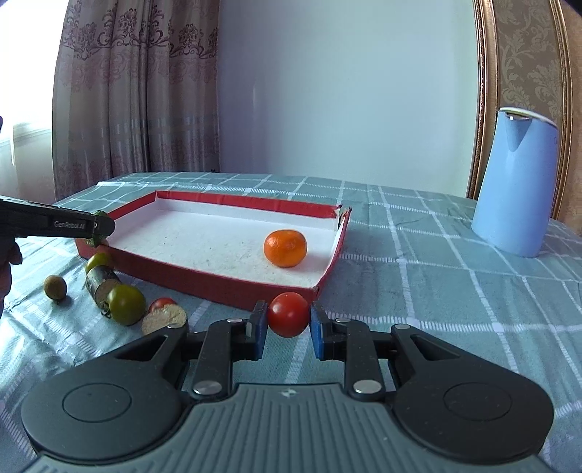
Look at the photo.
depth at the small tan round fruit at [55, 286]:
20.1 cm.
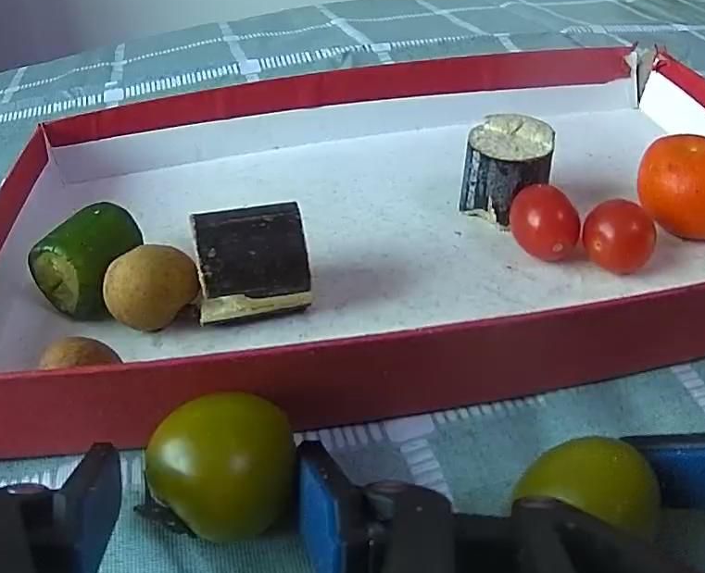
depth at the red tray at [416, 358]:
16.8 cm.
